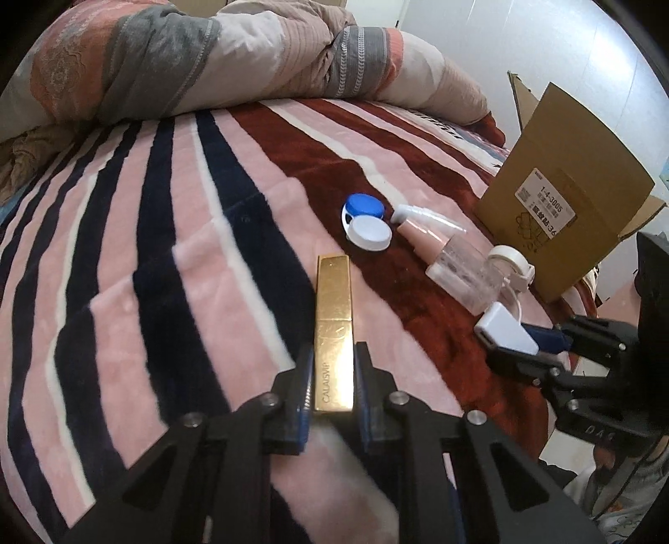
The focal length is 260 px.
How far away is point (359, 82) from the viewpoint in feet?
1.572

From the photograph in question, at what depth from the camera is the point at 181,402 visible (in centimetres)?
9.5

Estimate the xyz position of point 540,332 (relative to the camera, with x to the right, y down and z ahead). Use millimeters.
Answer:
(151, 36, 139)

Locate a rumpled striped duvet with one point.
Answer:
(200, 62)

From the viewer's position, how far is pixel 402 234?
191 millimetres

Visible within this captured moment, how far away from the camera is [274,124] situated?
1.064ft

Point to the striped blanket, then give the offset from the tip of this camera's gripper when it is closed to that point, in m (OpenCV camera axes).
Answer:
(200, 259), offset (-0.082, -0.049, 0.013)

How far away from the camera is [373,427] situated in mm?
72

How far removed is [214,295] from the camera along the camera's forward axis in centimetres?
13.3

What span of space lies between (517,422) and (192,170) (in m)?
0.346

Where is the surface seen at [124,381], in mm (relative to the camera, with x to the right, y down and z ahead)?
(-105, 49, 90)

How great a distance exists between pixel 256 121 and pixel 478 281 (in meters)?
0.376

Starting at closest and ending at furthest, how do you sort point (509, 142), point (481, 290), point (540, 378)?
point (540, 378) → point (481, 290) → point (509, 142)

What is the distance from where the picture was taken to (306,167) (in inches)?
9.25

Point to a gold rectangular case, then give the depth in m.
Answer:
[333,330], 0.118 m

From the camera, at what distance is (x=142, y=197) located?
0.177m

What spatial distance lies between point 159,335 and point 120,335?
0.088 ft

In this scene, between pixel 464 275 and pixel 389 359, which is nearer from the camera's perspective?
pixel 389 359

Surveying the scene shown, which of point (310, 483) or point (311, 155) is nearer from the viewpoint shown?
point (310, 483)

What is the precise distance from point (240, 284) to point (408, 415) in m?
0.112
